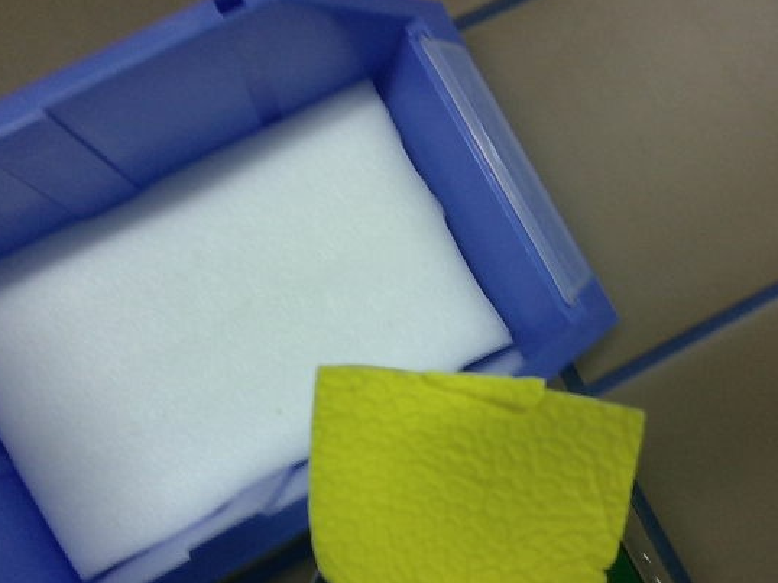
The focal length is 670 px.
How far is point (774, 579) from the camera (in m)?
0.392
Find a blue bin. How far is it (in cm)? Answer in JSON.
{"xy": [60, 151], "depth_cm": 28.9}
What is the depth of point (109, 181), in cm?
32.5
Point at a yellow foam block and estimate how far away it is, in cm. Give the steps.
Location: (472, 494)
Endpoints: (311, 519), (620, 540)
Size in pixels = sqrt((620 - 311)^2 + (540 - 519)^2) = 310 px
Real size: about 5.8 cm
Depth = focal length * real size / size in pixels = 670 * 5.8 / 310 = 12.5 cm
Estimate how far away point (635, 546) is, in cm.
38.4
